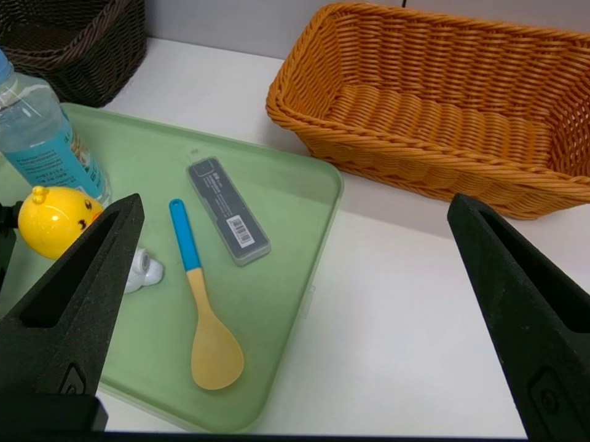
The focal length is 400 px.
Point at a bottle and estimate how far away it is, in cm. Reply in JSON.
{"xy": [26, 127], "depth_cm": 30.5}
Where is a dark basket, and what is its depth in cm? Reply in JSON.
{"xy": [56, 32], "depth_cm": 58.2}
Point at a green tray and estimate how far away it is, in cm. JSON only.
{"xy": [288, 185], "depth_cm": 40.3}
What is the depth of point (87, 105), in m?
0.49
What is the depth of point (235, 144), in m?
0.43
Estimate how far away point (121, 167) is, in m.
0.44
